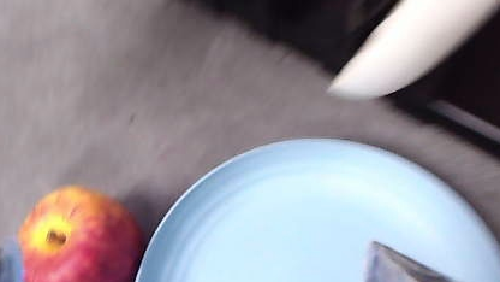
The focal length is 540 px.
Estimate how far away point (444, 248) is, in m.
0.295
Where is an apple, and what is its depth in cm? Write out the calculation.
Location: (81, 239)
Edges: (24, 221), (133, 276)
Size in the image = sqrt((133 - 24)**2 + (276 - 221)**2) = 122 px
Physical size ~ 7.5 cm
Depth = focal length * physical size / size in the image = 540 * 7.5 / 122 = 33.2 cm
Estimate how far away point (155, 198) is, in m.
0.374
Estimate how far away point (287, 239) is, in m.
0.327
